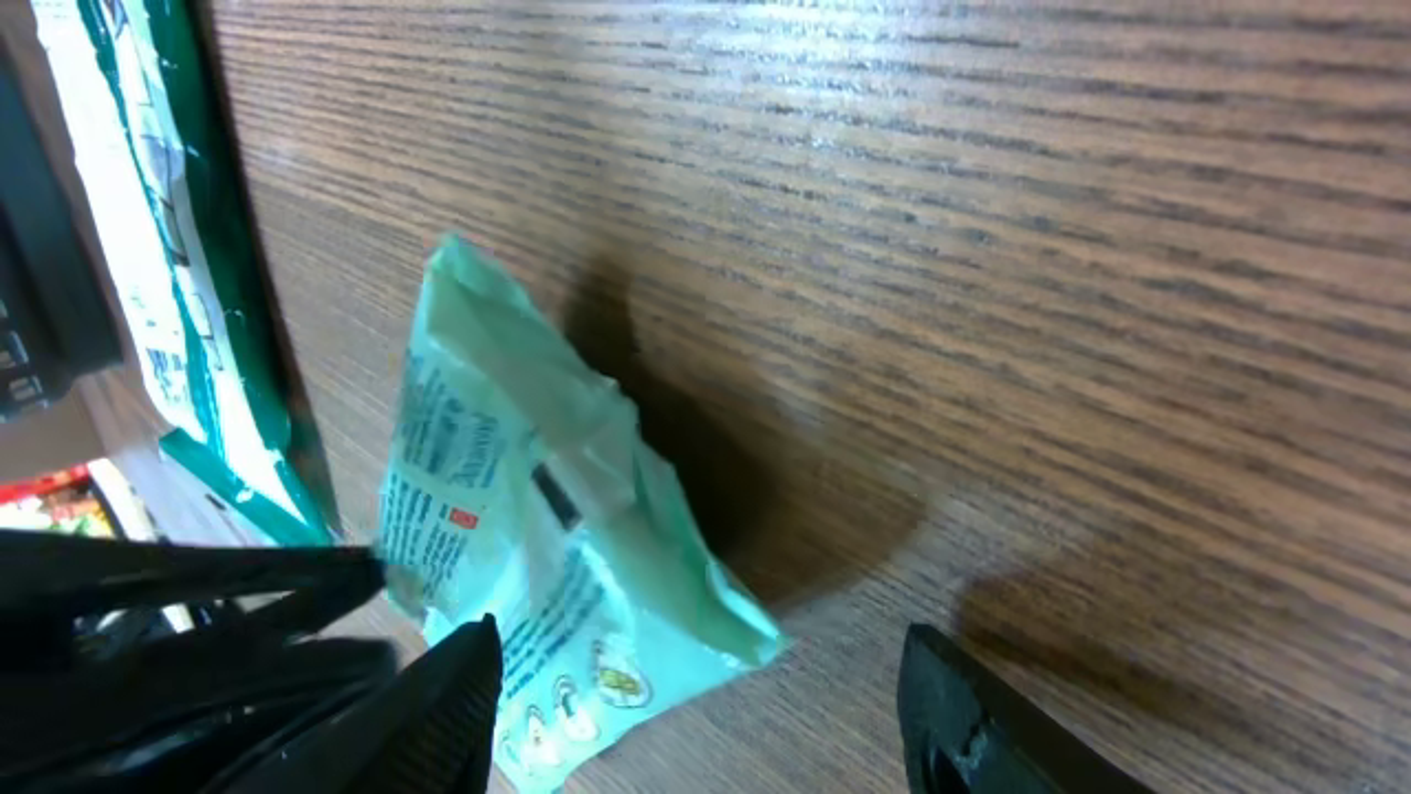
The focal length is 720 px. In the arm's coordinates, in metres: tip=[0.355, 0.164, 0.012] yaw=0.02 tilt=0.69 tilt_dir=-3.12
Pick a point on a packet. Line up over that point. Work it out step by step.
Packet: at (536, 532)
Where the gripper would land: (717, 639)
Offset right in the picture ≈ -0.032 m
Offset up in the picture ≈ 0.007 m
Picture right, in the arm's axes = (cos(yaw), sin(yaw)) = (cos(0.02), sin(0.02)) = (1.000, 0.020)
Picture up, in the arm's axes = (-sin(yaw), cos(yaw)) = (-0.020, 1.000)
Move = offset right · picture right + offset up · picture up = -0.032 · (1.000, 0.020) + 0.007 · (-0.020, 1.000) = (-0.032, 0.006) m
New position = tip + move = (0.355, 0.164) + (-0.032, 0.006) = (0.323, 0.170) m
Length of the move = √((-0.032)² + 0.006²) = 0.033 m
Lined up already (within 0.02 m)? 0.033 ≥ 0.02, so no
